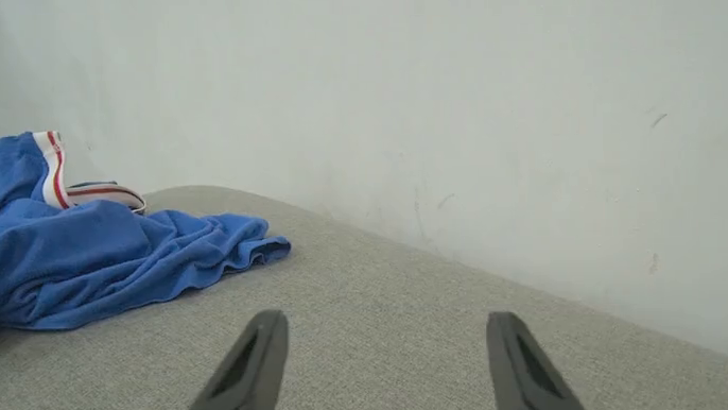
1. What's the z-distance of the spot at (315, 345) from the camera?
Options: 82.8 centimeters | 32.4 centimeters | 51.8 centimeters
32.4 centimeters
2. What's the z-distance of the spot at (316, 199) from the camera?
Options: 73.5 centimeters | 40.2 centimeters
73.5 centimeters
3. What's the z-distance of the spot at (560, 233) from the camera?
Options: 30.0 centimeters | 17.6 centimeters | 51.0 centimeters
51.0 centimeters
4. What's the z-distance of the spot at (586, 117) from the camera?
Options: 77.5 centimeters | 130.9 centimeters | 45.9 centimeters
45.9 centimeters
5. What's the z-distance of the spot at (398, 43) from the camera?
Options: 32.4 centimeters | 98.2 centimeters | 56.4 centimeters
56.4 centimeters
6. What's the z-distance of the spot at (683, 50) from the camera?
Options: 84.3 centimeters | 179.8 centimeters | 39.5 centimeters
39.5 centimeters
